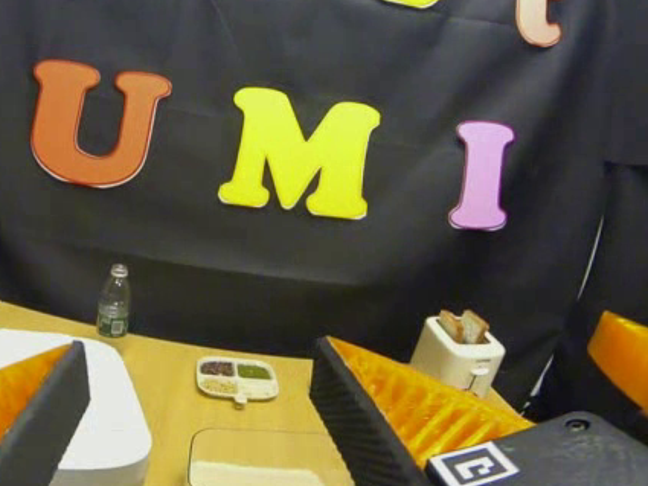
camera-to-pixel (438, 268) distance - 122.9 cm
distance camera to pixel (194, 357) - 103.0 cm
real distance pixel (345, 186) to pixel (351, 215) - 8.0 cm
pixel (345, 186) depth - 115.0 cm
